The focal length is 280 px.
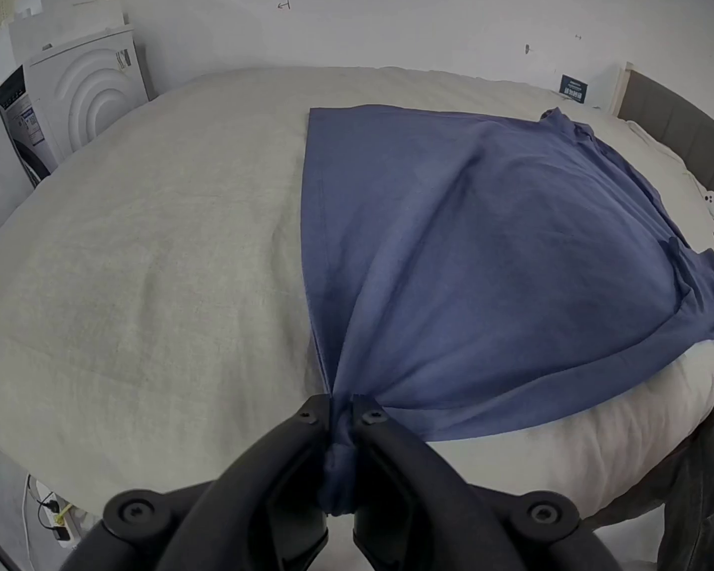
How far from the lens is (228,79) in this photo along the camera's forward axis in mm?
674

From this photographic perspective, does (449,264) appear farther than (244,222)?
No

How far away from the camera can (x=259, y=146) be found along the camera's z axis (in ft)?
1.042

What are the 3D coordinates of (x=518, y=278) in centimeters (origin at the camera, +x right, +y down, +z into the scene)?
(12.2, -0.5, 19.2)

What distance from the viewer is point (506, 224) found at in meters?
0.225

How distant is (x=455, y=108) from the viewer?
449 mm

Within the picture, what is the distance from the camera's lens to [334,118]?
352mm

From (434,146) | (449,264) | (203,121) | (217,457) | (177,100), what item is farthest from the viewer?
(177,100)

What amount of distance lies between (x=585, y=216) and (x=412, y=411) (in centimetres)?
27.5

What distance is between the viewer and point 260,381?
146mm

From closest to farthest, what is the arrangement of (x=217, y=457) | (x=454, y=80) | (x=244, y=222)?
(x=217, y=457), (x=244, y=222), (x=454, y=80)

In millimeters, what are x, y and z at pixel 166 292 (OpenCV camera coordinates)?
(-140, 7, 178)

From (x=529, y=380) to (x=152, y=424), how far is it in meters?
0.225

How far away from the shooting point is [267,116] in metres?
0.392

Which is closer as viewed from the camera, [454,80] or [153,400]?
[153,400]

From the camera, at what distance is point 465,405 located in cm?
14.2

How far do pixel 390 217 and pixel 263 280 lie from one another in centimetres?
10.8

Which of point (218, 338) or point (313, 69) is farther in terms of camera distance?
point (313, 69)

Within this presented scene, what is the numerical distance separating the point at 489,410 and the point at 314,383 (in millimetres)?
98

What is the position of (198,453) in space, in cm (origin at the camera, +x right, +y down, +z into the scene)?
(-8.2, 9.0, 11.7)

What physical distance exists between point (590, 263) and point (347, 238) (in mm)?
220

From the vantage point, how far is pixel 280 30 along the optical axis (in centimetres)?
73.6

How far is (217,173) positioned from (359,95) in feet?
1.149
